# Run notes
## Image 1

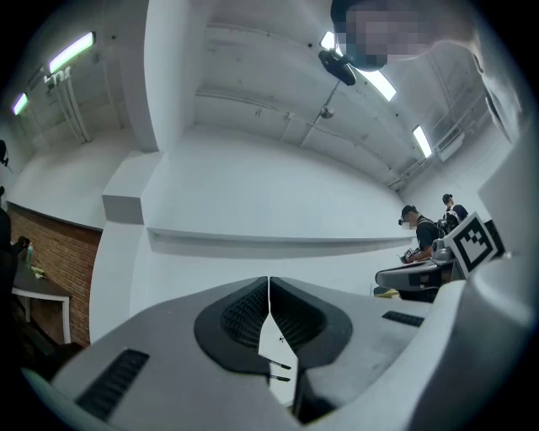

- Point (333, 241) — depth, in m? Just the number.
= 1.36
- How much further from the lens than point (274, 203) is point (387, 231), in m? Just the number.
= 0.52
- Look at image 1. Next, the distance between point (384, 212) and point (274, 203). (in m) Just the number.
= 2.46
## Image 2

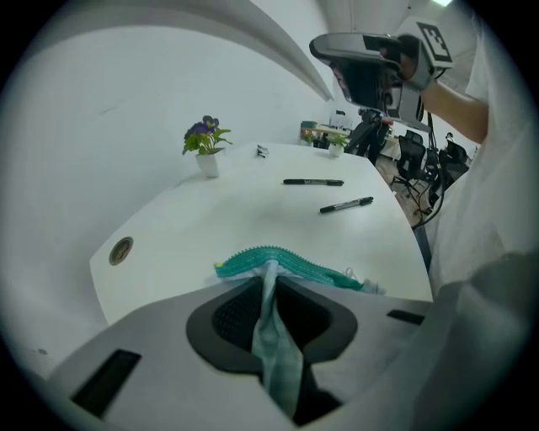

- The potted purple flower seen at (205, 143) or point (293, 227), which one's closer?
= point (293, 227)
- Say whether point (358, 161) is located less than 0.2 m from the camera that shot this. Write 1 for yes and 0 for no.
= 0
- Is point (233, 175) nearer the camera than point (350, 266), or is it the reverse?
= point (350, 266)
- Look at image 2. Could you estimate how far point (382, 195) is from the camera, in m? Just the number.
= 0.26
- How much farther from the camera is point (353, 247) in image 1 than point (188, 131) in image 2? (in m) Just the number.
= 1.28
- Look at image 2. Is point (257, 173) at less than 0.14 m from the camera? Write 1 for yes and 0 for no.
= 0
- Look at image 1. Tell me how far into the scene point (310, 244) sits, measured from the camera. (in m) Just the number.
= 1.32
